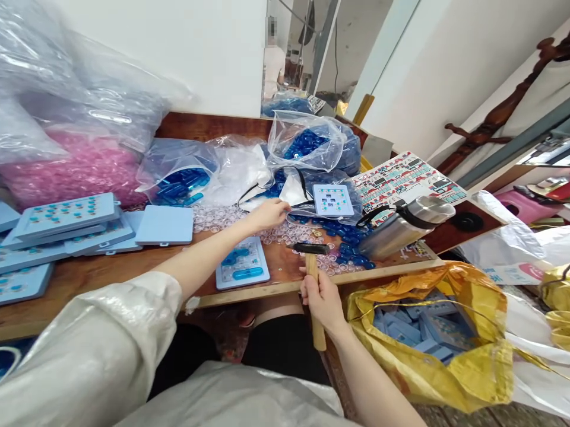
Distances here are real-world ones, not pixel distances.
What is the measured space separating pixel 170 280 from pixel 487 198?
1.496 m

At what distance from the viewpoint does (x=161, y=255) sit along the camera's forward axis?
403 millimetres

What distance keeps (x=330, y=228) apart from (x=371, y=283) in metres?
0.220

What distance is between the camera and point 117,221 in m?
0.414

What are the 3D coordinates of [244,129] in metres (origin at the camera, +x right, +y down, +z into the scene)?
(-0.150, -0.425, 0.707)

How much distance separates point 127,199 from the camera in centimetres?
47.6

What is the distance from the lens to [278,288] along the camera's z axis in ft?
1.219

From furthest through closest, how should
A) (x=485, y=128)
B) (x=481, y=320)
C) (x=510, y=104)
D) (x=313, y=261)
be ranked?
(x=485, y=128), (x=510, y=104), (x=481, y=320), (x=313, y=261)

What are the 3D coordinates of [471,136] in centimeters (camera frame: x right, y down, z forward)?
(73.9, -40.1, 70.0)

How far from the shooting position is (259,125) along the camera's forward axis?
27.60 inches

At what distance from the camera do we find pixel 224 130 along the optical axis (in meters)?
0.685

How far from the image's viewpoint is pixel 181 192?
1.729 feet

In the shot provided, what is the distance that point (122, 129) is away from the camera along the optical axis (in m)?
0.470

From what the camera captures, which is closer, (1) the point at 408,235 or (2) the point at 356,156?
(1) the point at 408,235

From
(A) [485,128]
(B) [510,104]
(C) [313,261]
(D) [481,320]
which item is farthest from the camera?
(A) [485,128]

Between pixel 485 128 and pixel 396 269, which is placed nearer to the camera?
pixel 396 269

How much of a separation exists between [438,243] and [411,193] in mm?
189

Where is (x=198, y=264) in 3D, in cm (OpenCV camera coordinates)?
(-12.0, 9.5, 27.2)

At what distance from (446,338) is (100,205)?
35.94 inches

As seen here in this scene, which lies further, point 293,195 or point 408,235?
point 293,195

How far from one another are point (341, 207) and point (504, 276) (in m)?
1.301

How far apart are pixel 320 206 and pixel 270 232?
159mm

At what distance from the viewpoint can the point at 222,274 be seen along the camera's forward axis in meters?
0.371
